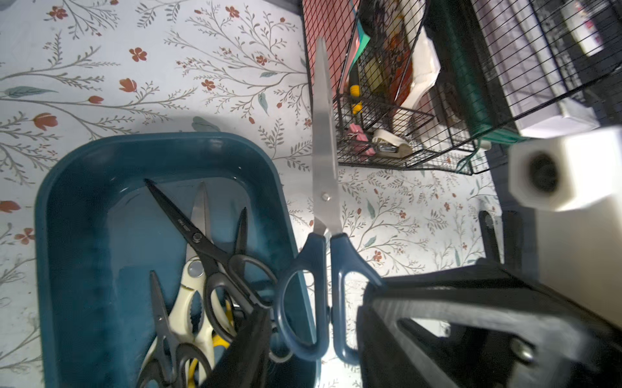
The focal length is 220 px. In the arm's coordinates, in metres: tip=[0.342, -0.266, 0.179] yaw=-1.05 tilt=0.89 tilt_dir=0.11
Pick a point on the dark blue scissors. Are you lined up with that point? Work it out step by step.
Dark blue scissors: pixel (346, 260)
Spot straight below the gripper: (248, 292)
Gap right in the picture ≈ 0.023 m
Gap up in the picture ≈ 0.022 m
Picture right, in the arm's axes = (cos(yaw), sin(yaw)) = (cos(-1.05), sin(-1.05)) = (0.498, -0.867)
Picture up, in the arm's axes = (-sin(yaw), cos(yaw)) = (0.867, 0.498)
Move = gap right × picture right + gap up × picture up = 0.023 × (0.498, -0.867) + 0.022 × (0.867, 0.498) = (0.031, -0.009) m
Target = tip + move = (0.342, -0.266) + (0.031, -0.009) = (0.373, -0.275) m
Distance to move = √(0.031² + (-0.009)²) = 0.032 m
Lined up (within 0.02 m)? 0.032 ≥ 0.02, so no
